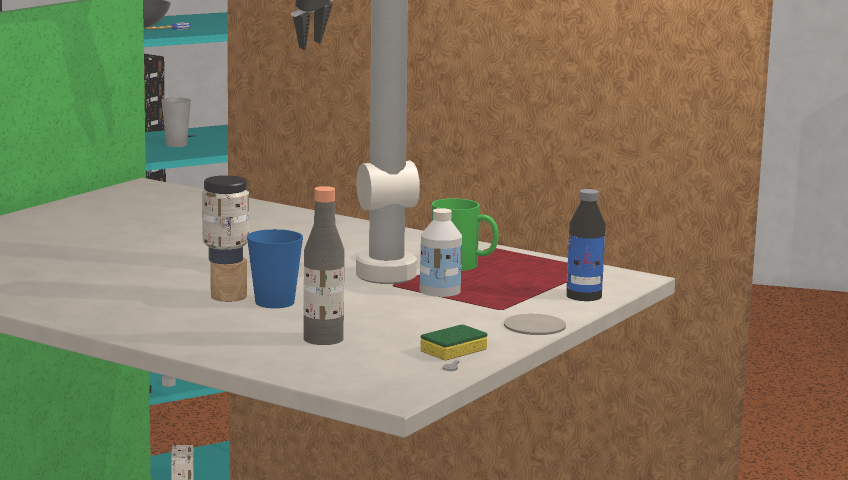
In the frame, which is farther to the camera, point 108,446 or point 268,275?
point 108,446

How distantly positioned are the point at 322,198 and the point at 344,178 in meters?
1.151

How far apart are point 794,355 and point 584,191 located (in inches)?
115.78

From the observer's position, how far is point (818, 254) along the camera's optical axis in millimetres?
6373

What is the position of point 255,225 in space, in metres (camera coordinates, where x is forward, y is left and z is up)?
(3.361, 0.310, 0.027)

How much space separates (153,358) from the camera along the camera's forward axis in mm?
2643

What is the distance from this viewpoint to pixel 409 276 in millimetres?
3022

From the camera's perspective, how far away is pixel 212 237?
2.865 meters

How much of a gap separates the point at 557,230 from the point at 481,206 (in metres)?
0.175

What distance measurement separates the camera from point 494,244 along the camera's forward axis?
309.8 cm

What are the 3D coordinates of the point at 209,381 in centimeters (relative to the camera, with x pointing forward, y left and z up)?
(259.2, 30.5, -20.1)

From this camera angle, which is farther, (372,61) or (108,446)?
(108,446)

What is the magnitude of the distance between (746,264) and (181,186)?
3.693ft

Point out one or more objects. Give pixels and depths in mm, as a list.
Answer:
- cup (274, 266): 2843 mm
- cylinder (229, 281): 2890 mm

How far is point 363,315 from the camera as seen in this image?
284.6cm

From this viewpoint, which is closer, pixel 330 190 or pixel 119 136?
pixel 330 190

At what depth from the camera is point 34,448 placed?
3567 millimetres

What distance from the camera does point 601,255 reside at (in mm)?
2939
